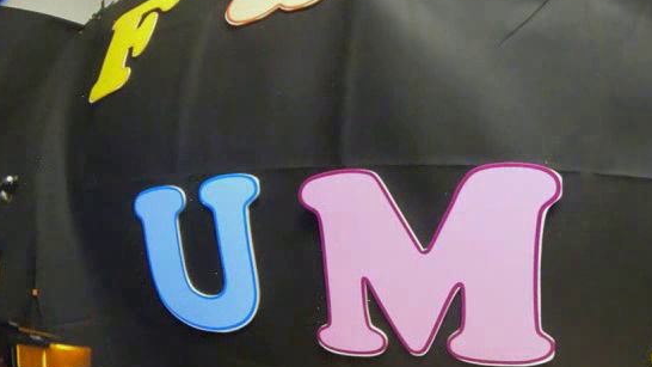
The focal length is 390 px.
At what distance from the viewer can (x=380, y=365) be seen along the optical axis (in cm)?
58.8

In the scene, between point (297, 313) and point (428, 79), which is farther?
point (297, 313)

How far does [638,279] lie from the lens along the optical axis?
15.36 inches

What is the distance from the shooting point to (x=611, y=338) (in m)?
0.40

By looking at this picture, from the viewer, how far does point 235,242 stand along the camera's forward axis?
701 mm

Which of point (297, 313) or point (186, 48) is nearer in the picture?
point (297, 313)

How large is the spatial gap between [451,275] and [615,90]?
40.6 cm

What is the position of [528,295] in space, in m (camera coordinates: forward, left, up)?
(0.469, -0.290, -0.180)

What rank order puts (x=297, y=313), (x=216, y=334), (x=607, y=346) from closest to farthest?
(x=607, y=346), (x=297, y=313), (x=216, y=334)

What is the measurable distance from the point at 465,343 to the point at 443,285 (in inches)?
4.66

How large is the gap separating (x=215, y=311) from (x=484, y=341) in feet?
1.80

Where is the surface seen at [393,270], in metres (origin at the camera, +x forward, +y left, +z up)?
(0.567, -0.103, -0.153)

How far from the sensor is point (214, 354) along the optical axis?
0.78 meters

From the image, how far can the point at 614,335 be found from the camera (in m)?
0.40

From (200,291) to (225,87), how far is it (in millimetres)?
470

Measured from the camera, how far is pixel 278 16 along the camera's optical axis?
0.70 meters

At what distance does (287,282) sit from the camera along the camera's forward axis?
0.66 meters

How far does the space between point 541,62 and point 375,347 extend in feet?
1.93

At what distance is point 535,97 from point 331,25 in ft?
1.26

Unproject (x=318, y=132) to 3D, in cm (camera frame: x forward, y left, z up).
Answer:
(63.8, 1.7, 9.8)

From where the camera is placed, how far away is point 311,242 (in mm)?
636

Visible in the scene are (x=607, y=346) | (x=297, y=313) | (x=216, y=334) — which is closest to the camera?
(x=607, y=346)

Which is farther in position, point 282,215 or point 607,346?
point 282,215
